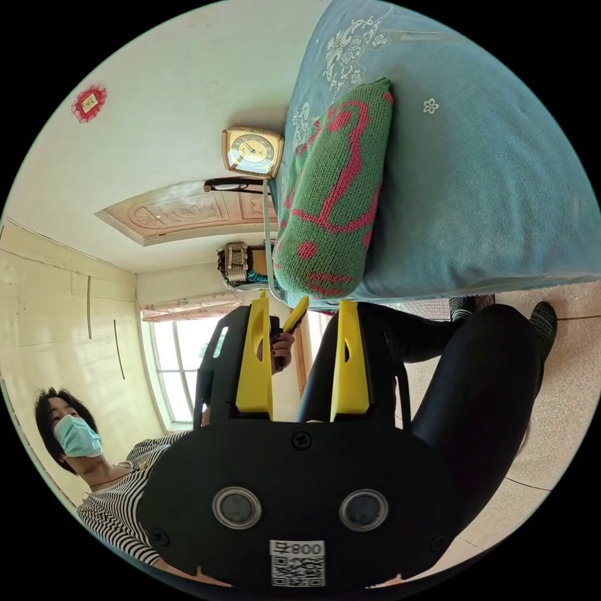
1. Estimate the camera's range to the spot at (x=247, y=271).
2.165 meters
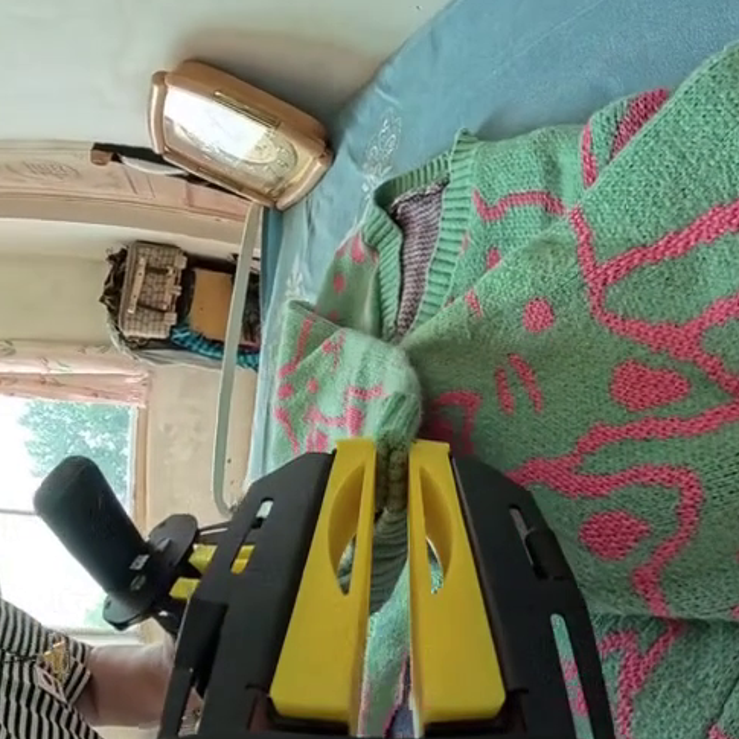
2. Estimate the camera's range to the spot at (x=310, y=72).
0.573 meters
